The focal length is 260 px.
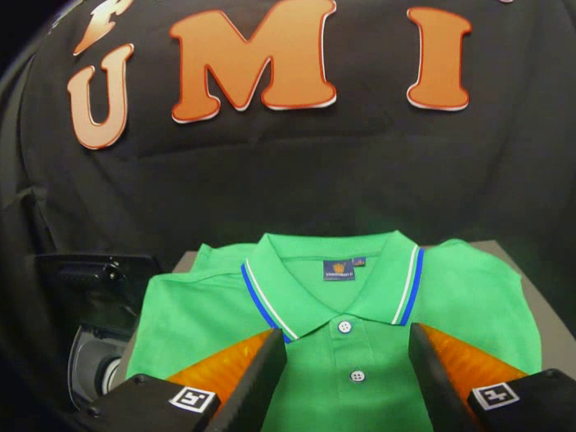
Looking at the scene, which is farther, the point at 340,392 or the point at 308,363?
the point at 308,363

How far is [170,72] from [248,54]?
8.01 inches

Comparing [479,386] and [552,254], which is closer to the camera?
[479,386]

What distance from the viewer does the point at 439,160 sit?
0.54 meters

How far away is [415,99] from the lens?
481 millimetres

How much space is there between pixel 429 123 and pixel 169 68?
2.133 feet

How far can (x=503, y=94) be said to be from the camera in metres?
0.42

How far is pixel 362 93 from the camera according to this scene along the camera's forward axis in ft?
1.63

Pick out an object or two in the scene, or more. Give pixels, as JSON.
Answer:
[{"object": "dark washing machine", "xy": [92, 321]}, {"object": "folded green polo shirt", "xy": [342, 305]}]

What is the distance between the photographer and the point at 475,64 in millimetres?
403

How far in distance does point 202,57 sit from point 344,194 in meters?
0.52

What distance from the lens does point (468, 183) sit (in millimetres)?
558

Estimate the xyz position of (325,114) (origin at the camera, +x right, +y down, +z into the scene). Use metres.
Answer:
(0.071, -0.251, 0.530)

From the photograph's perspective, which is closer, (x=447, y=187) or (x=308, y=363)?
(x=308, y=363)

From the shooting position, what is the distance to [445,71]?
0.43 metres

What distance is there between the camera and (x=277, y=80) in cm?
50.1

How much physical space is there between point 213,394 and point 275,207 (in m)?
0.59

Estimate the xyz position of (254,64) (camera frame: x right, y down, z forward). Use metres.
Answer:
(-0.095, -0.376, 0.485)
